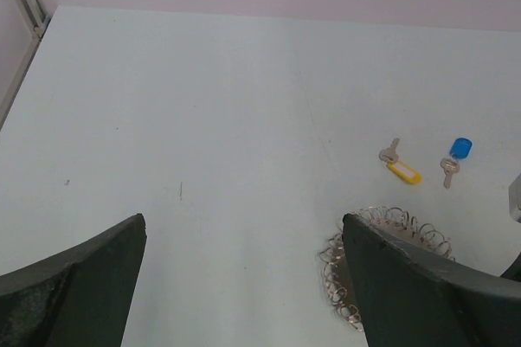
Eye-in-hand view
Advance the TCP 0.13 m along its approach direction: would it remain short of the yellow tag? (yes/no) yes
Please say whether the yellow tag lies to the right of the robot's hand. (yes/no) yes
